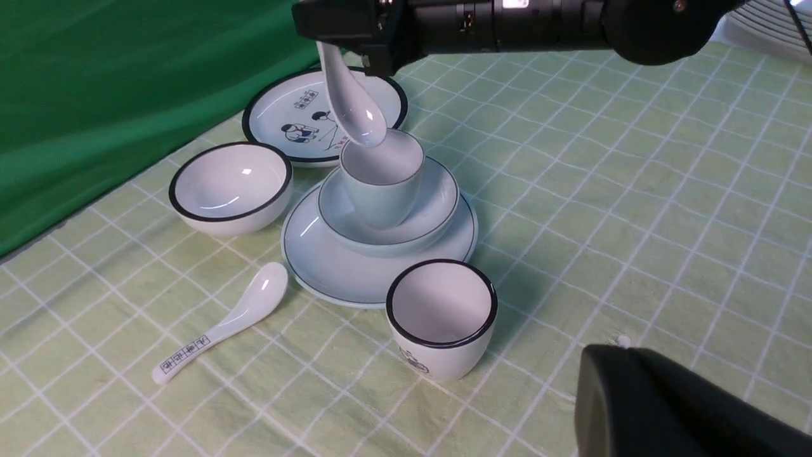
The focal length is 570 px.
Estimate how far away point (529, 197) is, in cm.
57.0
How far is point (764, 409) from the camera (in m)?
0.41
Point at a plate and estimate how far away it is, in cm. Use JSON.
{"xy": [288, 121], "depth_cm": 67.6}
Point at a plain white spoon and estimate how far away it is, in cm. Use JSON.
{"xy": [359, 116], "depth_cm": 46.5}
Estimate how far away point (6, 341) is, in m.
0.49
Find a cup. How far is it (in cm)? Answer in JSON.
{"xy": [441, 297], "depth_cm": 42.9}
